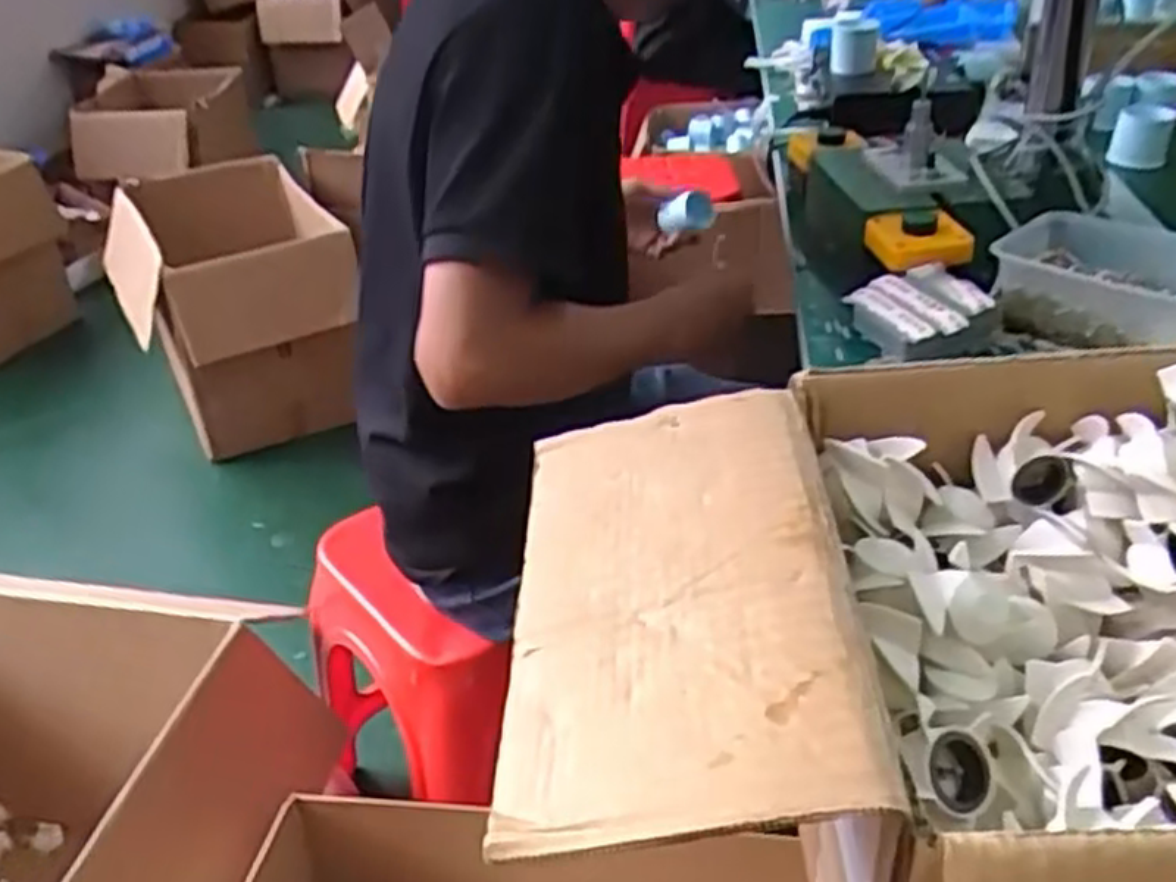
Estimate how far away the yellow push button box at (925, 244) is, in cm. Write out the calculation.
Opposite edges: (865, 247), (971, 233)
Actual size ~ 8.5 cm
Size in pixels = sqrt((971 - 865)**2 + (247 - 233)**2) = 107 px
Focal length ~ 1030 px
Depth = focal length * actual size / size in pixels = 1030 * 8.5 / 107 = 81.8 cm
